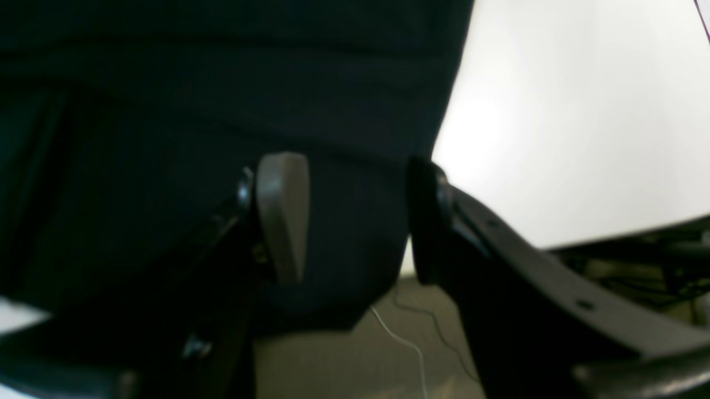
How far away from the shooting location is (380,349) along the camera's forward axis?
915 mm

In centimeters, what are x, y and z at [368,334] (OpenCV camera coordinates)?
(3.9, 40.3, 91.0)

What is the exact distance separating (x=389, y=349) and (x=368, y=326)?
0.100m

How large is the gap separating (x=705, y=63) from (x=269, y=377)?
101.7cm

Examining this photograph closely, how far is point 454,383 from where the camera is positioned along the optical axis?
0.955 metres

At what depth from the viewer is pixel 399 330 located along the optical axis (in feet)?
3.047

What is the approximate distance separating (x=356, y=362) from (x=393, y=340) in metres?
0.127

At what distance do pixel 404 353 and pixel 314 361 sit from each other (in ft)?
0.891

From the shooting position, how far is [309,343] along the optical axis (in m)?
0.875

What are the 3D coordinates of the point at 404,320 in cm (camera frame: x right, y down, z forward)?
(15.0, 36.9, 93.4)

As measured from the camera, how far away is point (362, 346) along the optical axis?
0.905 m

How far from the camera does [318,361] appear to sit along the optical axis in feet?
2.878

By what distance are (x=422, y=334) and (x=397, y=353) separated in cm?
9.4

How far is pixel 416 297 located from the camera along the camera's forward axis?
94.5 centimetres

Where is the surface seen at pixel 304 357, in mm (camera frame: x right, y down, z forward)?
(-146, 453, 870)

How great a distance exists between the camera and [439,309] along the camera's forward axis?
3.145 feet

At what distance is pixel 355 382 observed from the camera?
897 millimetres

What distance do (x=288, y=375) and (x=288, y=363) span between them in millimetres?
33
